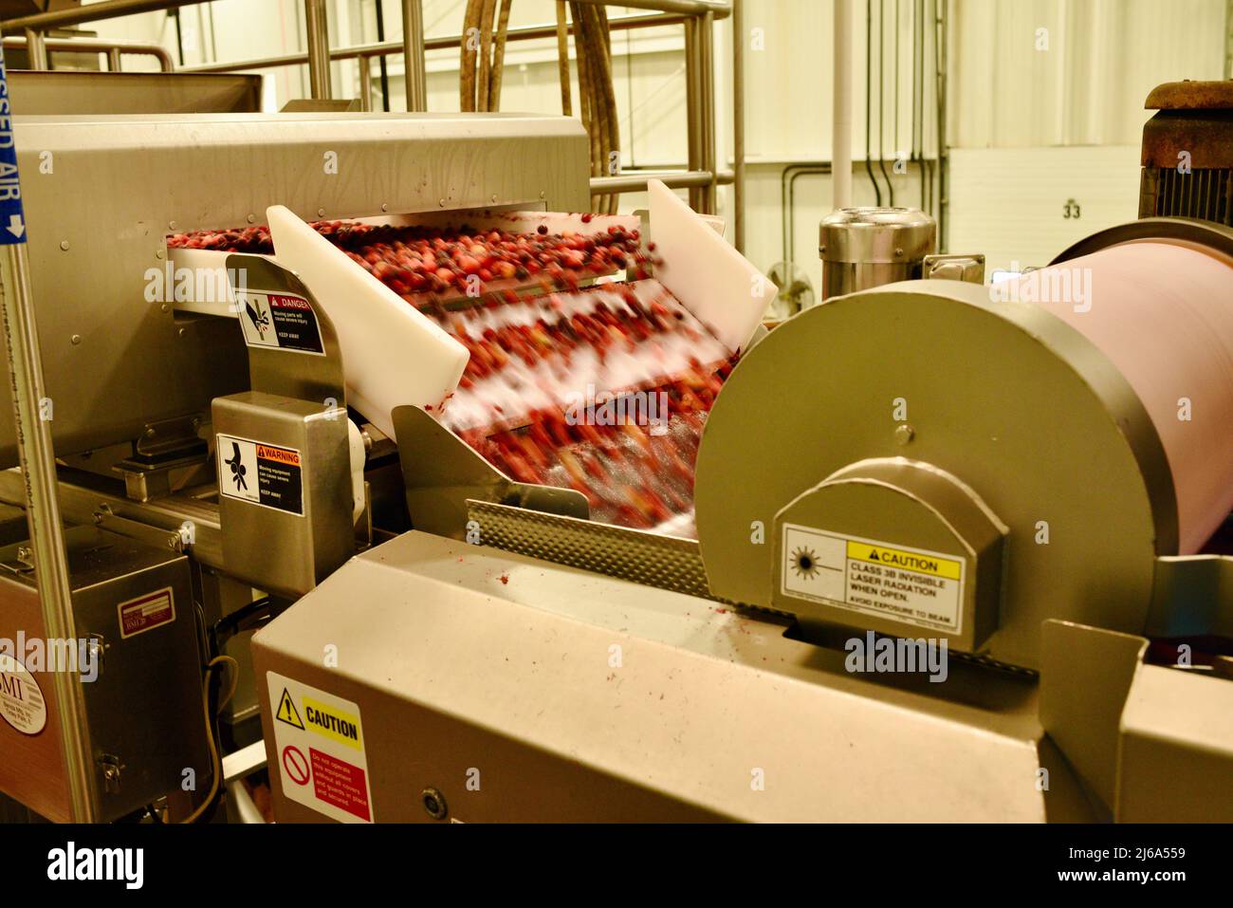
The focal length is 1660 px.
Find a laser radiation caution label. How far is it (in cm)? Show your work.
Pixel: (874, 578)
Edges: (783, 555), (961, 600)
Span in the image = √((961 − 783)² + (600 − 555)²) = 184 px
Physical span ≈ 13.9 cm
Distance from the camera = focal length × physical span ÷ span in the image = 1660 × 13.9 ÷ 184 = 125.4 cm
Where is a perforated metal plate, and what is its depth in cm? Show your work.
Pixel: (593, 546)
Edges: (468, 516), (704, 572)
Span in the image = √((704 − 468)² + (572 − 516)²) = 243 px
Physical span ≈ 22.0 cm
Distance from the camera = focal length × physical span ÷ span in the image = 1660 × 22.0 ÷ 243 = 150.3 cm
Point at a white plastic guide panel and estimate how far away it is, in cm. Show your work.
Pixel: (371, 325)
Edges: (270, 208), (438, 410)
Span in the image = √((438 − 270)² + (410 − 208)²) = 263 px
Physical span ≈ 26.3 cm
Distance from the camera = focal length × physical span ÷ span in the image = 1660 × 26.3 ÷ 263 = 166.0 cm
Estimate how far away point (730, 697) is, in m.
1.301
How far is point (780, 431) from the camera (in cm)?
132.3
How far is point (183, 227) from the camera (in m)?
1.773
